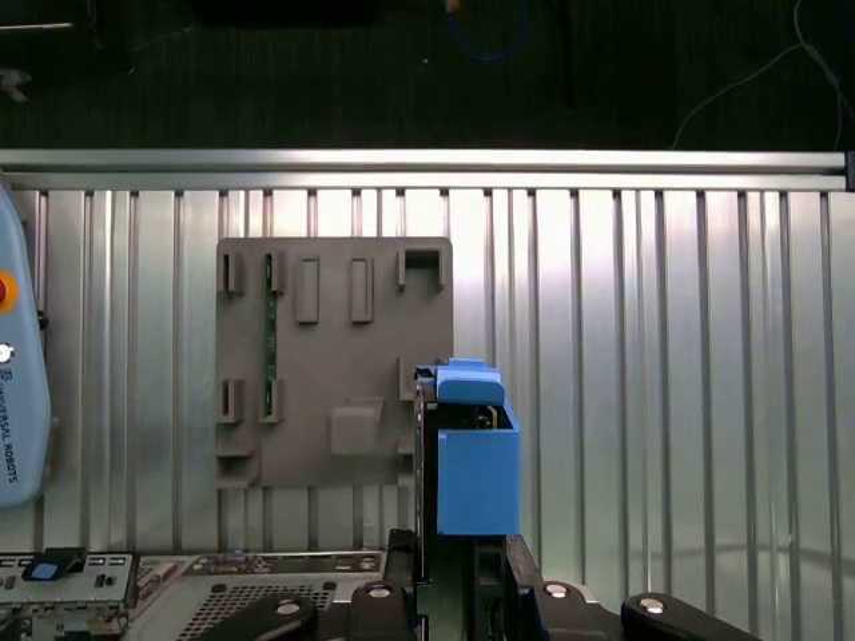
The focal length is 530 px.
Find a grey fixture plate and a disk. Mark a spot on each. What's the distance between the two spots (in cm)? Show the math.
Grey fixture plate: at (335, 362), depth ≈ 45.9 cm
Disk: at (474, 461), depth ≈ 12.1 cm
Gap across the image ≈ 9.1 cm
Depth gap = 45.9 - 12.1 = 33.8 cm
Straight-line distance = sqrt(gap across the image^2 + depth gap^2) = sqrt(9.1^2 + 33.8^2) = 35.0 cm
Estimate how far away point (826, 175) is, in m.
0.493
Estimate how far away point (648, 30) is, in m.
1.322
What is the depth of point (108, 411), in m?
0.460
